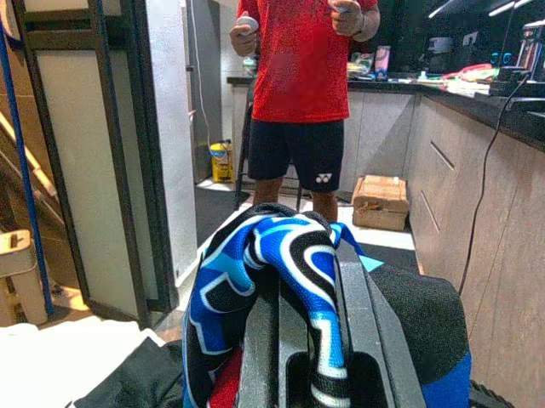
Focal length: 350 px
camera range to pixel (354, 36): 1106 mm
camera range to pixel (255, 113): 1225 mm
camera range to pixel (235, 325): 92 mm
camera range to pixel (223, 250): 88 mm
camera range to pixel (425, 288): 117 mm
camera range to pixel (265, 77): 1158 mm
